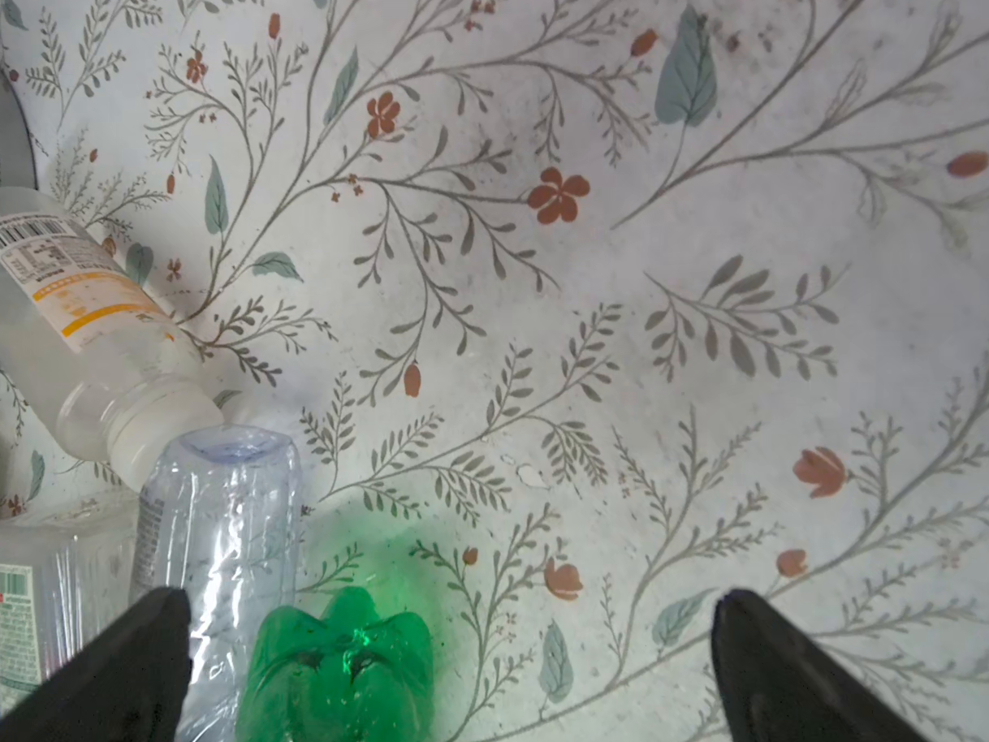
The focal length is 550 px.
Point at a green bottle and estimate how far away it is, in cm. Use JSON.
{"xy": [339, 694], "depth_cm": 15.6}
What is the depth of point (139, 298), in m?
0.230
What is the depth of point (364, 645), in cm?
17.0
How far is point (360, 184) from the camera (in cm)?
21.1
